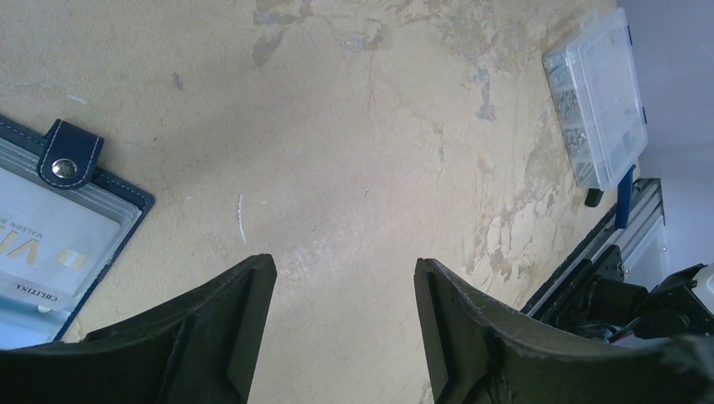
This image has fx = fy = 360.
Looking at this frame, should the TCP go left to align with the card holder at x=72, y=209? Return a boolean.
true
With 10 cm more along my pointing direction, would I still be short of the card holder at x=72, y=209? Return a boolean.
false
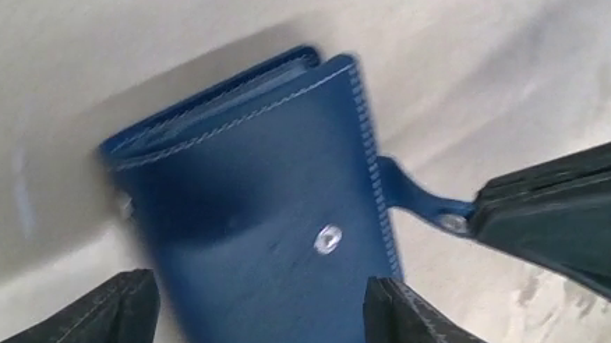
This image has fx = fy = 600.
With 1 cm more along my pointing direction, would I still be short of the navy card holder at x=250, y=174? Return a boolean.
true
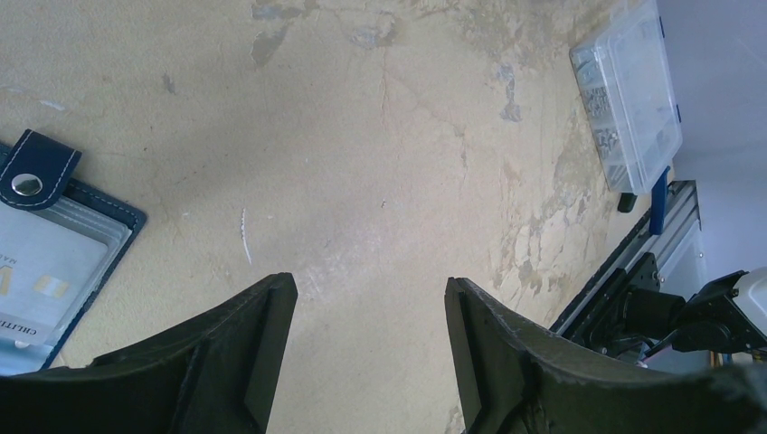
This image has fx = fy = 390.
With 1.7 cm more along my pointing direction, would I still be short of the card holder at x=71, y=228? Return a boolean.
true
